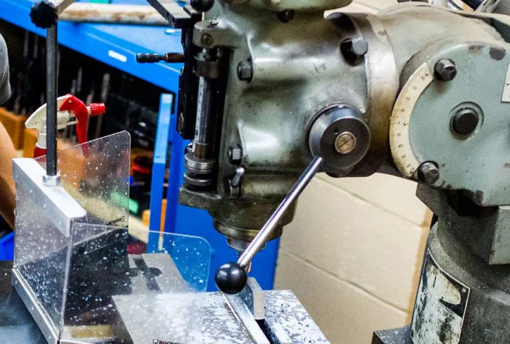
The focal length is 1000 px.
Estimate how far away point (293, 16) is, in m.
1.16
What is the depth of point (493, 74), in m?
1.19
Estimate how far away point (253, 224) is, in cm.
124.6
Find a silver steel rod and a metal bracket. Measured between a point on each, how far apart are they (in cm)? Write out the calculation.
Silver steel rod: at (51, 100), depth ≈ 122.2 cm
Metal bracket: at (47, 195), depth ≈ 126.6 cm
Offset in the image plane ≈ 11.8 cm
Depth offset = 126.6 - 122.2 = 4.4 cm
Distance = √(offset in the image plane² + depth offset²) = √(11.8² + 4.4²) = 12.6 cm
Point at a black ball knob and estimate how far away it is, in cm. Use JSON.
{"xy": [231, 278], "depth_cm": 111.3}
